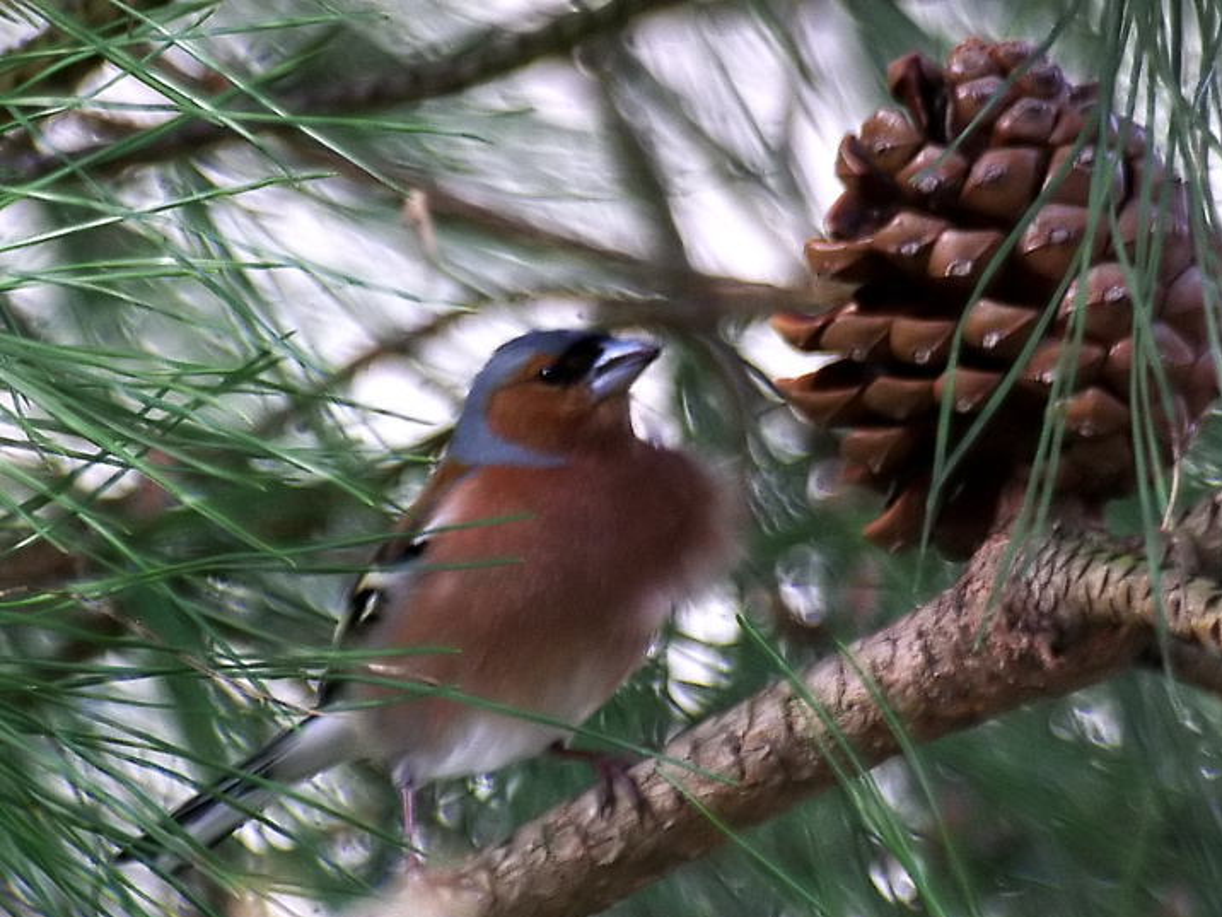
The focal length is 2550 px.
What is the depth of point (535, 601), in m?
0.539
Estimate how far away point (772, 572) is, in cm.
51.0
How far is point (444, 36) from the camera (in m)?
0.594
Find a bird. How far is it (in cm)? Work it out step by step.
Location: (504, 586)
Edge pixels: (181, 863), (657, 350)
Span in pixels = √((657 − 181)² + (863 − 350)²) = 700 px
Actual span ≈ 14.9 cm
Distance = focal length × actual span ÷ span in pixels = 2550 × 14.9 ÷ 700 = 54.3 cm
